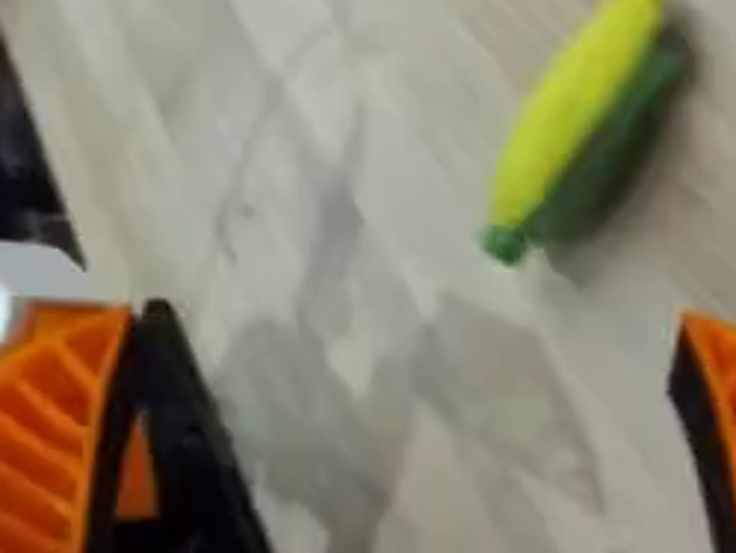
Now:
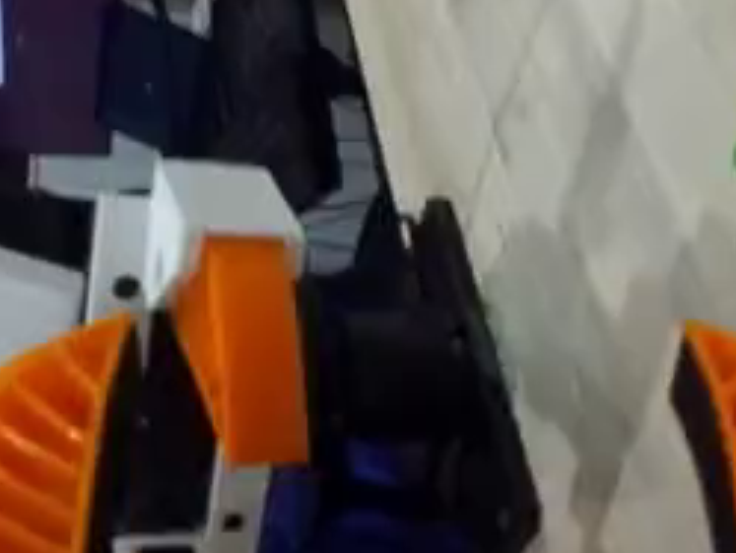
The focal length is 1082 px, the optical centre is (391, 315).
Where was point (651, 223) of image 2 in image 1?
[390, 309]
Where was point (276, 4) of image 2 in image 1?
out of view
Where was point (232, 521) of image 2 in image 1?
out of view
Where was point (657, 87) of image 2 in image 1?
[387, 188]
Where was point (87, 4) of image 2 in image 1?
out of view
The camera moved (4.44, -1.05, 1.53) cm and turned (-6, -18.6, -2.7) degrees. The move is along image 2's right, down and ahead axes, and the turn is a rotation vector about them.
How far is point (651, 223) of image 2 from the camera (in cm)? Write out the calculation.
Match in image 1: (390, 309)
Lens distortion: small
Without the rotation = (390, 309) rotated by (6, 18.6, 2.7) degrees = (759, 199)
Disparity in x = 759 - 651 = 108 px
Pixels from centre = 759 - 391 = 368 px
Depth = (focal length * move right - pixels from centre * move ahead) / disparity = (1082 * 4.44 - 368 * 1.53) / 108 = (4804.08 - 563.04) / 108 = 4241.04 / 108 = 39.3 cm
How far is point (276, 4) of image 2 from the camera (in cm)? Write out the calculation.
Match in image 1: out of view, so can't triangulate
Depth: about 105.3 cm
